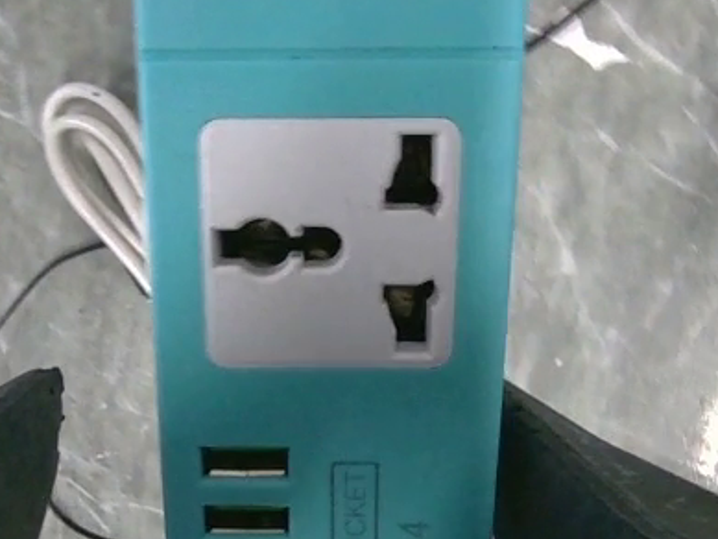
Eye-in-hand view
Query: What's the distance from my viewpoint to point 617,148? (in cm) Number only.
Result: 33.2
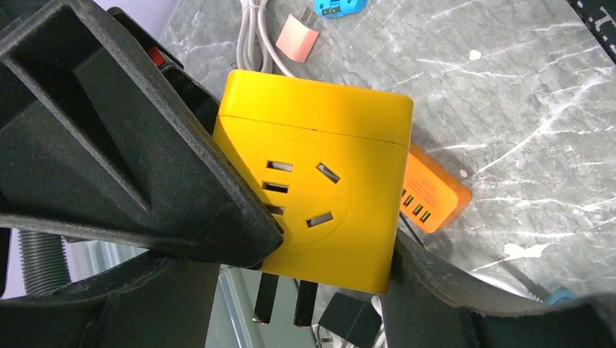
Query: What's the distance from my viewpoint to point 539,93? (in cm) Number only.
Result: 28.9
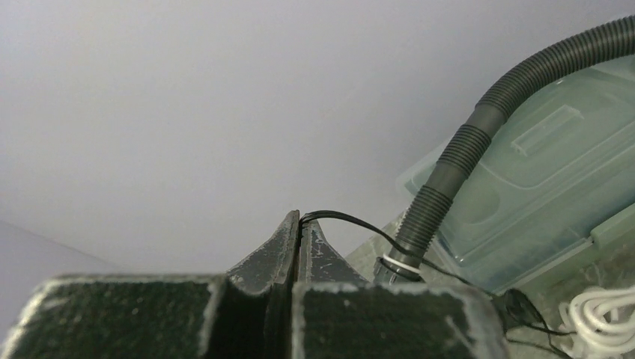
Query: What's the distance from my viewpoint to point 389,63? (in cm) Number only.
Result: 54.6
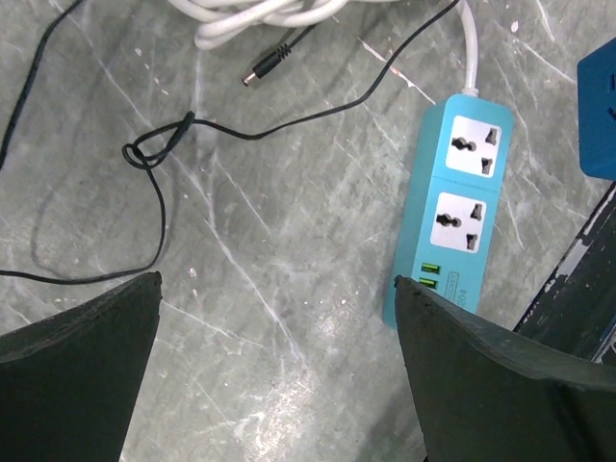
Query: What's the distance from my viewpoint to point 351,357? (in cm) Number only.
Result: 28.6
